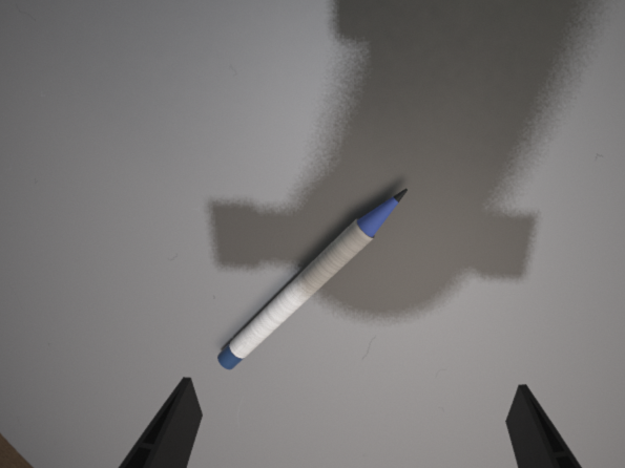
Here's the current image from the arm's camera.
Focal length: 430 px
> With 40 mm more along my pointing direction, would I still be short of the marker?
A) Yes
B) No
A
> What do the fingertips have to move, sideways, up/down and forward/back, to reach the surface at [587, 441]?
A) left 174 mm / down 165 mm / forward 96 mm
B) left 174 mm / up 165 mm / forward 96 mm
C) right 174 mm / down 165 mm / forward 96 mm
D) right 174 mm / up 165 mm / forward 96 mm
C
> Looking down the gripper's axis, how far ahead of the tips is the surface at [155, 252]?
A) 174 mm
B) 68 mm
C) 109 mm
C
